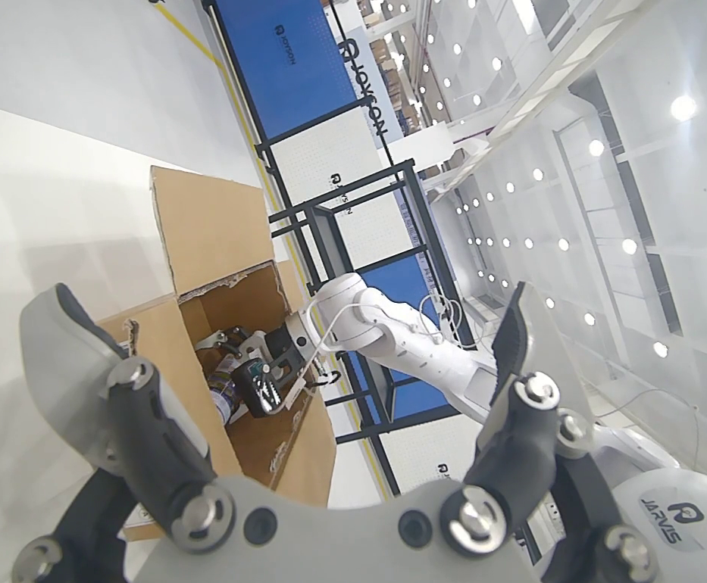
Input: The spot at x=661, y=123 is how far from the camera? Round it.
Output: I'd say 3.9m.
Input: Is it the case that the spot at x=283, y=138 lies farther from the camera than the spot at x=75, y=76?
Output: Yes.
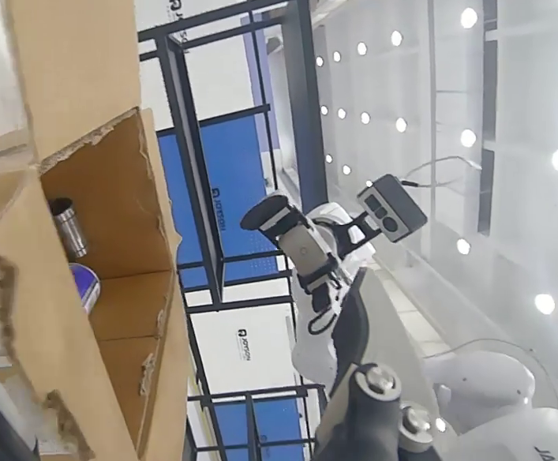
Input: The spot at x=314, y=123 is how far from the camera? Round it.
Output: I'd say 1.0m.
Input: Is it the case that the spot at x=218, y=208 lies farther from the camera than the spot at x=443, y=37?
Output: No.
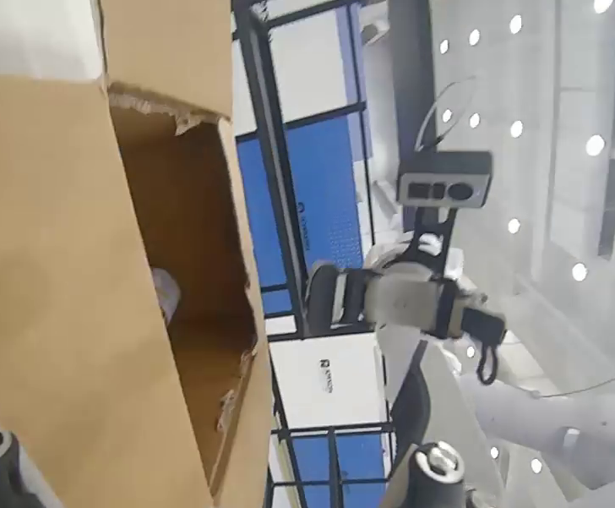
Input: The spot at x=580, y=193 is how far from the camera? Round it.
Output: I'd say 5.2m.
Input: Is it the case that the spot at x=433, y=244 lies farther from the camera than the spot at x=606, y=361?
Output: No.
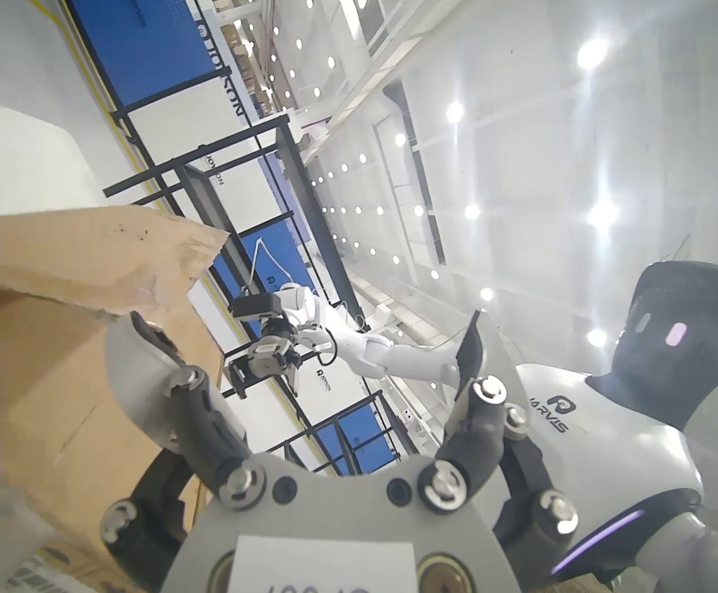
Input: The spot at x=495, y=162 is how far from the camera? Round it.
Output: I'd say 4.1m.
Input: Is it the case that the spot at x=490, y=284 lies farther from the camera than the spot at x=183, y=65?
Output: Yes.
